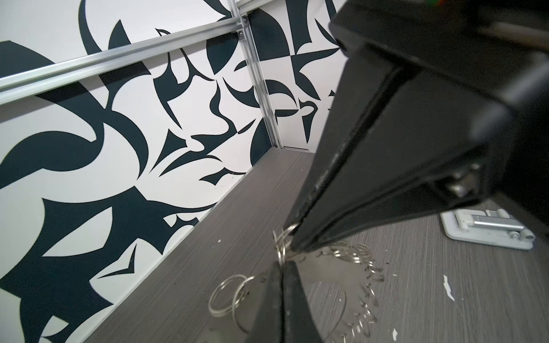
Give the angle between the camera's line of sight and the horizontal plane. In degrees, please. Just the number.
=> 35
